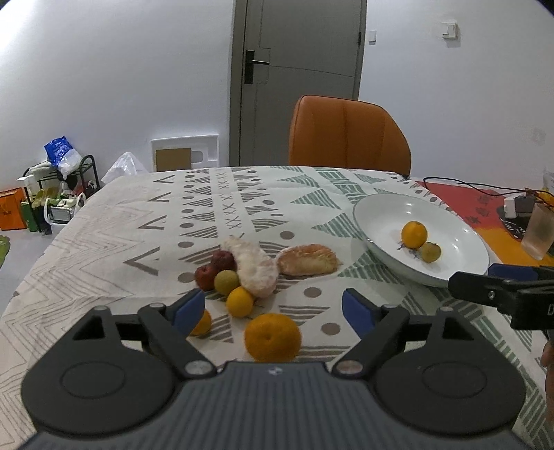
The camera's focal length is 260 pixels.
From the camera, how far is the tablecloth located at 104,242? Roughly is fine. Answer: Estimated at 29 cm.
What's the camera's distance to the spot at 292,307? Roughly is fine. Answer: Its depth is about 24 cm.
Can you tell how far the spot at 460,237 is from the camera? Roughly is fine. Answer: It's roughly 32 cm from the lens.
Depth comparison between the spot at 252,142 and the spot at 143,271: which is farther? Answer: The spot at 252,142 sits farther back.
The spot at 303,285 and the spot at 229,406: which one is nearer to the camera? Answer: The spot at 229,406 sits closer.
